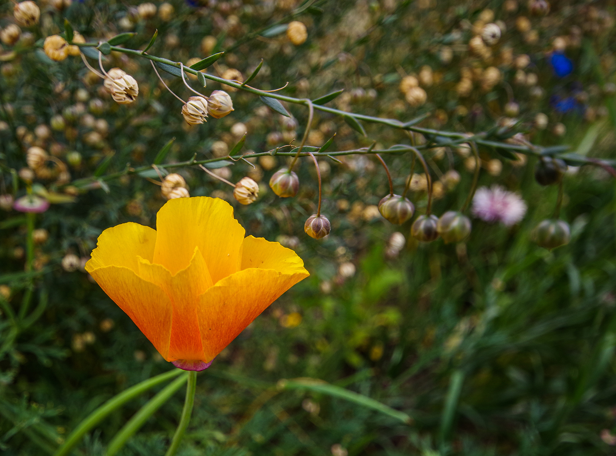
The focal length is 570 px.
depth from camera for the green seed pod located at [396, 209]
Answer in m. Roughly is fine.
0.14 meters

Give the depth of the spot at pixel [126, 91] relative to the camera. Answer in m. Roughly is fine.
0.14 meters

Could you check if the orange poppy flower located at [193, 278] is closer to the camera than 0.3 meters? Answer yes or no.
yes

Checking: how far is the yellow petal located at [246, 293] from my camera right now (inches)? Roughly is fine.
5 inches

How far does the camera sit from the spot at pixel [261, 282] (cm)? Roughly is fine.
12 centimeters

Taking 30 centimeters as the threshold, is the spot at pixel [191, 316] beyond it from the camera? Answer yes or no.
no

